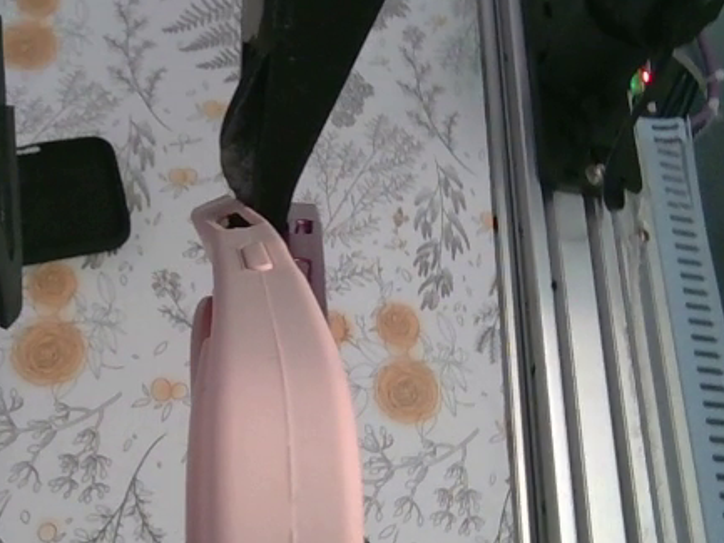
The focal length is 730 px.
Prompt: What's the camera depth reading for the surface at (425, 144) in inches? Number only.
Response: 20.0

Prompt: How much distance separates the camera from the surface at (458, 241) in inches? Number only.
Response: 18.9

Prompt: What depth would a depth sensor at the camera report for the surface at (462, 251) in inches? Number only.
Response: 18.8

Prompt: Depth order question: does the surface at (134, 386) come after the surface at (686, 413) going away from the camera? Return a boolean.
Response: False

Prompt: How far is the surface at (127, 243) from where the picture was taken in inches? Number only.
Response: 16.4

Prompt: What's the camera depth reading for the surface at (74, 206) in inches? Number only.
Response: 16.2

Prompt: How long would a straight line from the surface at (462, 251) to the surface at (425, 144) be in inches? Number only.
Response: 3.2

